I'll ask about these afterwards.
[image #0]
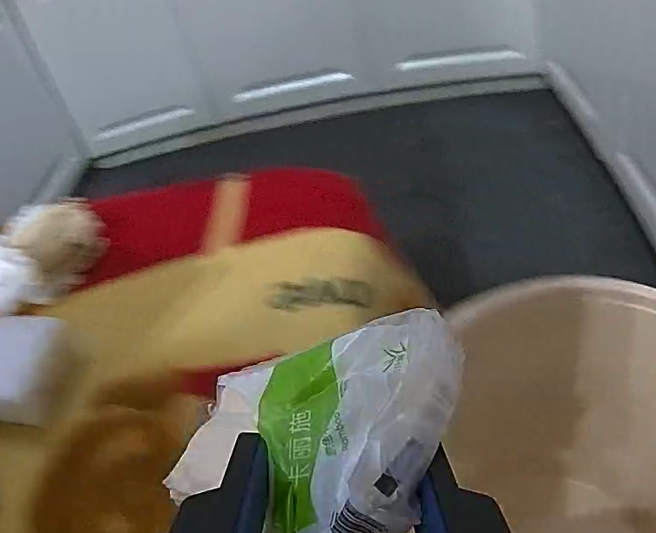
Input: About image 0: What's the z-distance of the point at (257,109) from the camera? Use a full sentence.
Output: From the lens, the point at (257,109) is about 144.7 cm away.
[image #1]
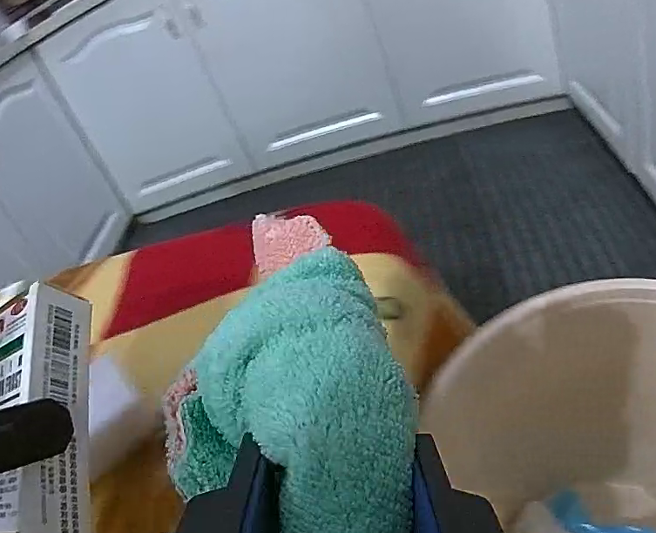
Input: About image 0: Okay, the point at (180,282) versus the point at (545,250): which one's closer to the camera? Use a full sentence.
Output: Of the point at (180,282) and the point at (545,250), the one in front from the camera's view is the point at (180,282).
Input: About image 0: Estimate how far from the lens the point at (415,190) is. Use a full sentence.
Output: The point at (415,190) lies at roughly 115.5 cm from the camera.
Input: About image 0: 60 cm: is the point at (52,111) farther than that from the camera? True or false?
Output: True
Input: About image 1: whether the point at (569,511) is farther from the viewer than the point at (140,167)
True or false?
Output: False
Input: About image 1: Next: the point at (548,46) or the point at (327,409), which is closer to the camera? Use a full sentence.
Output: Of the point at (548,46) and the point at (327,409), nearest the camera position is the point at (327,409).
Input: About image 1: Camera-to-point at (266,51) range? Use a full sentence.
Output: Seen from the camera, the point at (266,51) lies at a depth of 132.1 cm.
